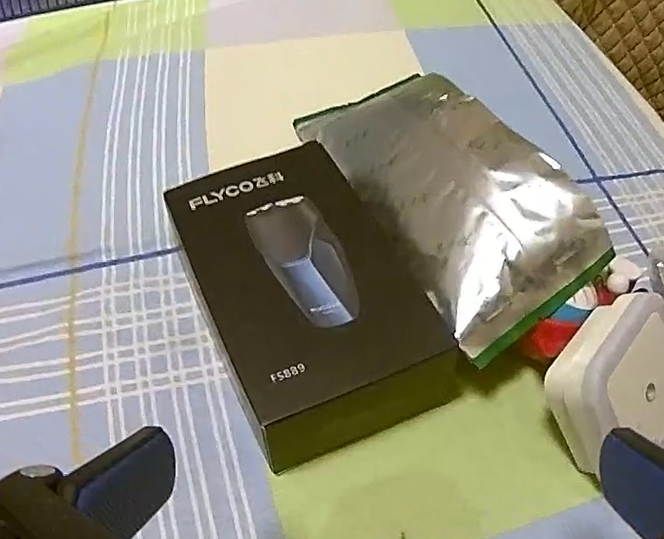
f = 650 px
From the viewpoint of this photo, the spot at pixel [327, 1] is 472 mm away.
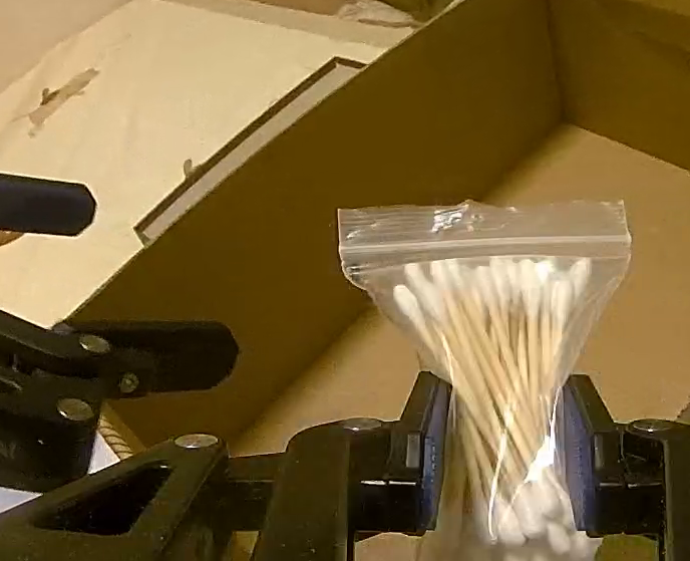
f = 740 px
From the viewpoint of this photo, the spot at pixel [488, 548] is 122 mm away.
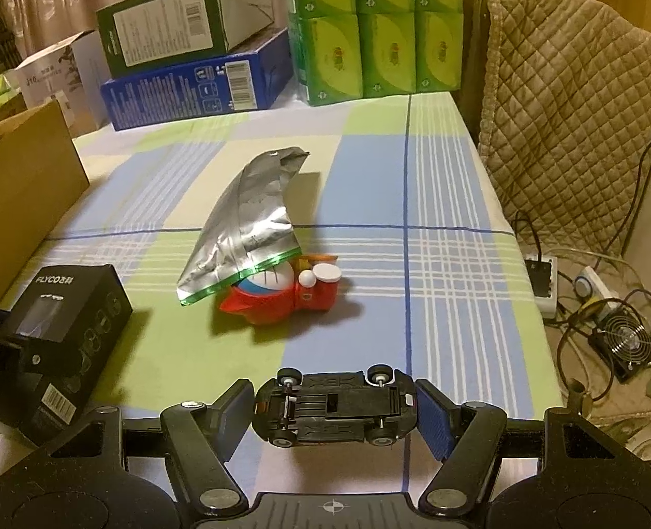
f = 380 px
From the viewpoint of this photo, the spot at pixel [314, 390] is 135 mm away.
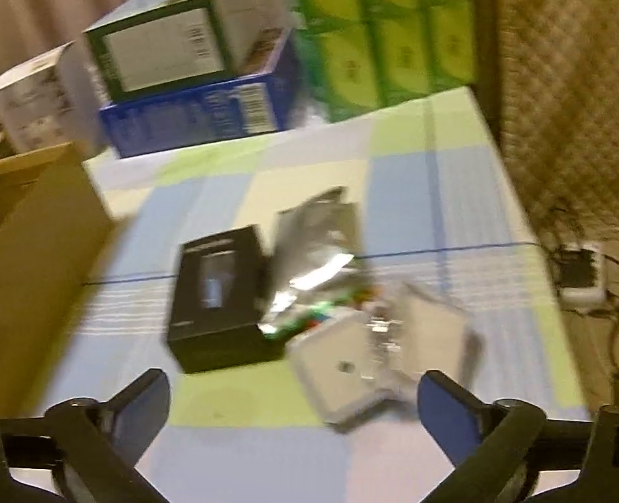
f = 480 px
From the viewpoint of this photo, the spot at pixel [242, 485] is 311 mm away.
